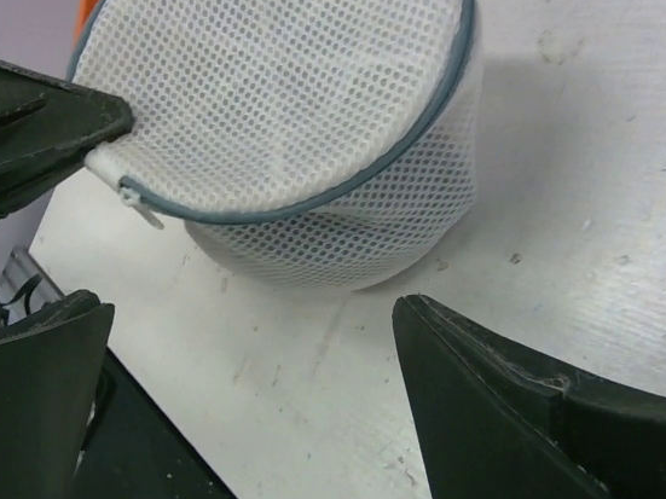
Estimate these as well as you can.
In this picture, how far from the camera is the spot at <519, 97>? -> About 28.4 cm.
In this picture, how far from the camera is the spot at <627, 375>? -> About 22.1 cm.
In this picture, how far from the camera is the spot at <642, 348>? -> About 22.0 cm.
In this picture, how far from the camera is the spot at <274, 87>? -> About 18.7 cm.
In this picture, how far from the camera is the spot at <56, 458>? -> About 10.6 cm.
